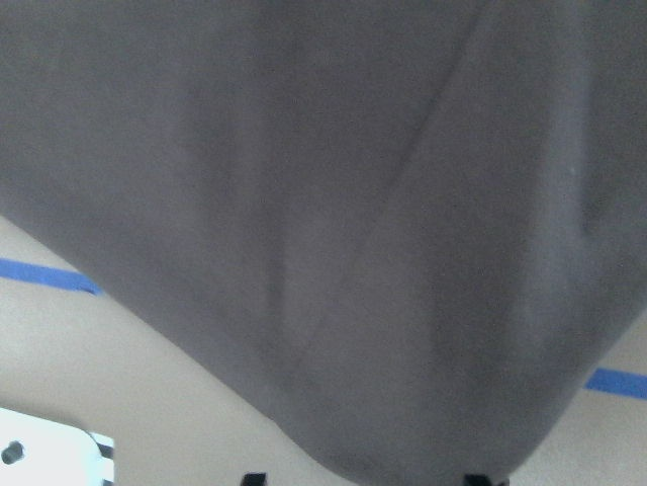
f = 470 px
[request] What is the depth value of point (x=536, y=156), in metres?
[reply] 0.188 m
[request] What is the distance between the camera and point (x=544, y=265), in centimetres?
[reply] 19.2 cm
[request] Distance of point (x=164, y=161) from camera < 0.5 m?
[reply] Yes
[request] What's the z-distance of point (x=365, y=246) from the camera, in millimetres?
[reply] 206 mm
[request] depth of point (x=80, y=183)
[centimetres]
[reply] 22.9 cm
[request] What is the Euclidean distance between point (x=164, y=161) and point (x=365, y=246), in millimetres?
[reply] 102 mm
